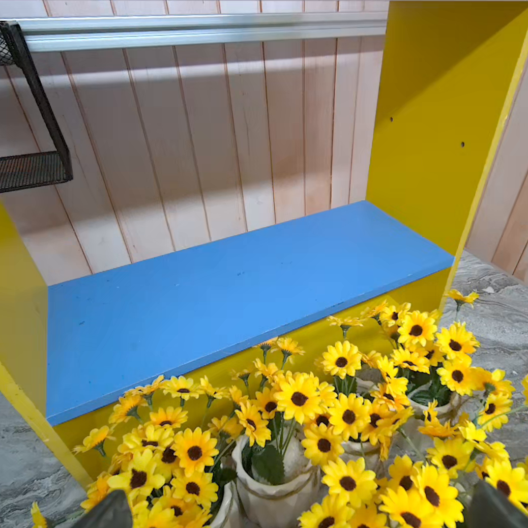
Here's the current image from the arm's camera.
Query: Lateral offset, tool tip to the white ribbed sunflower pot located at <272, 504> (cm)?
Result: 2.5cm left.
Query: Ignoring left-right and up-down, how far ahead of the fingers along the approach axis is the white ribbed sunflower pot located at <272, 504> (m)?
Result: Around 0.139m.
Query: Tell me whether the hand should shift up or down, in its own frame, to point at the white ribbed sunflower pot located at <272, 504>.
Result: Down.
